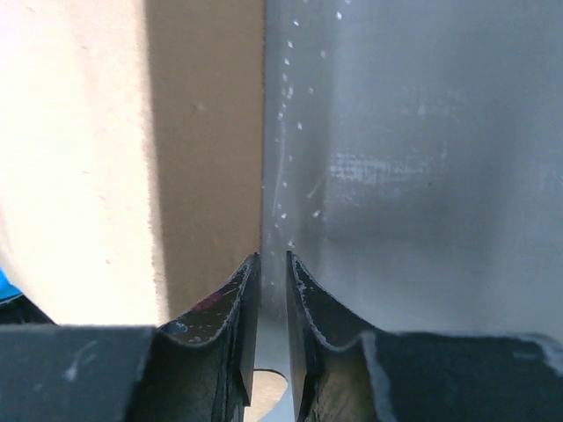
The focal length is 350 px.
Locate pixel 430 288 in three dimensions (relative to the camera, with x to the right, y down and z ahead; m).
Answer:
(0.059, 0.030, 0.136)

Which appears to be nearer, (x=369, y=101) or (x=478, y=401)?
(x=478, y=401)

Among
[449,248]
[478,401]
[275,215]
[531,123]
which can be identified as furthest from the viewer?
[275,215]

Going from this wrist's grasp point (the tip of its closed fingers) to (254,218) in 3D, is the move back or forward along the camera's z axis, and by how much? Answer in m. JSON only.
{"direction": "forward", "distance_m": 0.024}

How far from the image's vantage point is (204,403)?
5.1cm

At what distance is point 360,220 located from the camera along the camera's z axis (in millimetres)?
147

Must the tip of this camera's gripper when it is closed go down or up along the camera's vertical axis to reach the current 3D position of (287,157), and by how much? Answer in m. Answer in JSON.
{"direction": "up", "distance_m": 0.046}

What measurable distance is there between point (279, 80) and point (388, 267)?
0.095 m

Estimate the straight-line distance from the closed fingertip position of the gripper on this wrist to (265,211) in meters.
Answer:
0.036

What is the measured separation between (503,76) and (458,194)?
0.130 ft

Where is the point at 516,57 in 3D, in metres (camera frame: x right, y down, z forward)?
(0.071, -0.047, 0.103)

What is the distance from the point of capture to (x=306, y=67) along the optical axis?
0.475ft

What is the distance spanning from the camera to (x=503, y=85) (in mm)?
106

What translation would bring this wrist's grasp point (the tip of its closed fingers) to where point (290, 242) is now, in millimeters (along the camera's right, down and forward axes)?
(8, -6, 23)

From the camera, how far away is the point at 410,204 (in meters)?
0.133

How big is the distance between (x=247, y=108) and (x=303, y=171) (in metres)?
0.037

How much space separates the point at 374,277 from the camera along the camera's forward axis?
149 mm

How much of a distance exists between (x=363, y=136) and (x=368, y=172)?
0.048ft

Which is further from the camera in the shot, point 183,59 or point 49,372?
point 183,59

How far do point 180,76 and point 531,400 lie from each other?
0.406 feet

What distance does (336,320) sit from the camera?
0.265 feet

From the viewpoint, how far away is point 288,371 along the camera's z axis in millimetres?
196

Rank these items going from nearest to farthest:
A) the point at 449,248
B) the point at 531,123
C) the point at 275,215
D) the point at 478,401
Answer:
1. the point at 478,401
2. the point at 531,123
3. the point at 449,248
4. the point at 275,215

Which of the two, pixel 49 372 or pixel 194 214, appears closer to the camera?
pixel 49 372

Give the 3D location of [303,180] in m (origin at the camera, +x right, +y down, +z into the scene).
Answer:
(0.010, -0.015, 0.159)

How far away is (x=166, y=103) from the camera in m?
0.119

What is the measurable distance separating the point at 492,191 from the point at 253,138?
99mm
